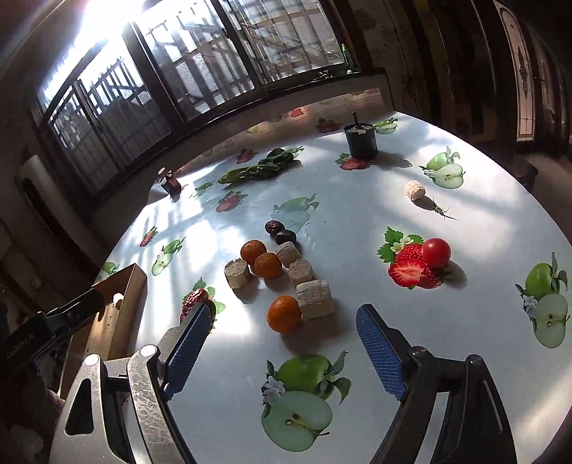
The distance between the lens and the beige cylindrical chunk at (237,273) is 25 cm.
The beige cylindrical chunk at (237,273) is approximately 3 cm in width.
Along the camera's viewing axis, the small orange at (253,248) is 27 cm out.
The Euclidean distance from the small orange at (253,248) to the beige cylindrical chunk at (237,273) measures 4 cm.
